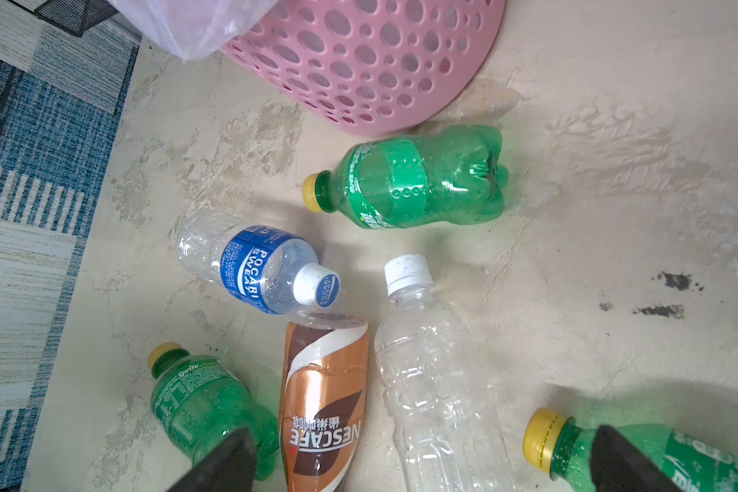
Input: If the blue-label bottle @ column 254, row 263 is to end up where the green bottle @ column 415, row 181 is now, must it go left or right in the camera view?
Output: right
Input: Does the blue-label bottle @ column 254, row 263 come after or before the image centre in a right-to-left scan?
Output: after
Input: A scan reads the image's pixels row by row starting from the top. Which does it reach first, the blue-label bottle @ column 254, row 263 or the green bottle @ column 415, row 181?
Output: the green bottle
